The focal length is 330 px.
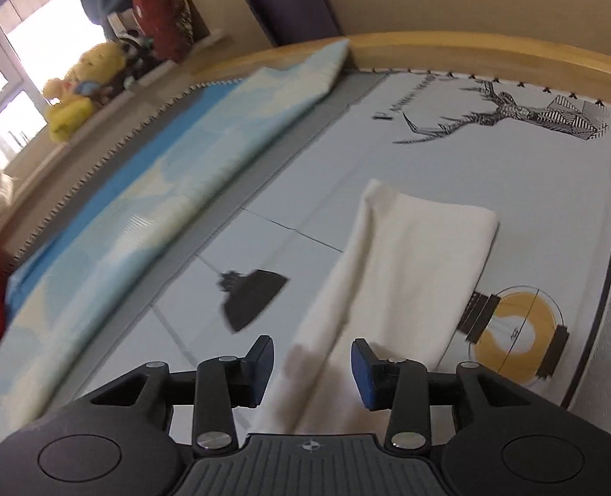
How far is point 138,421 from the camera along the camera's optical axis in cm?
5.6

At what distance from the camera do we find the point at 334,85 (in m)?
0.467

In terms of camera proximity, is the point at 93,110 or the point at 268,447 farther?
the point at 93,110

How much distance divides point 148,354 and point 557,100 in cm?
48.0

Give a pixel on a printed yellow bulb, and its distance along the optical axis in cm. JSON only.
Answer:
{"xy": [518, 333], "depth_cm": 14.9}

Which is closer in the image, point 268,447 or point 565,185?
point 268,447

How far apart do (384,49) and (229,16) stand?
2.493 feet

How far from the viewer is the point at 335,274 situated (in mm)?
229

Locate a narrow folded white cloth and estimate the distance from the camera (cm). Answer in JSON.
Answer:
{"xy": [408, 277], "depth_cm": 20.5}

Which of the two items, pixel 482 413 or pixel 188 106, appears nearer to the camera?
pixel 482 413

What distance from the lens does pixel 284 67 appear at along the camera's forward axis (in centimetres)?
60.0

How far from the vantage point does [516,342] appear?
146 millimetres

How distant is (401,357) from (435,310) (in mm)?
36

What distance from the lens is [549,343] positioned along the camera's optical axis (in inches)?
5.34

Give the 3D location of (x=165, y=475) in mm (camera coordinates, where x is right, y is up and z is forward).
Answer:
(-24, -38, 42)

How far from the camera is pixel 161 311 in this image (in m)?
0.286

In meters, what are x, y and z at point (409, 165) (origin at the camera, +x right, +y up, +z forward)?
(0.092, 0.074, 0.275)

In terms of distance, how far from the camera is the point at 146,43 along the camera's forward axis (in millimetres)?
880

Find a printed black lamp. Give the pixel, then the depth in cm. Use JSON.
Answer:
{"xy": [251, 297], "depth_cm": 24.9}

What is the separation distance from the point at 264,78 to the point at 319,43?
131 millimetres
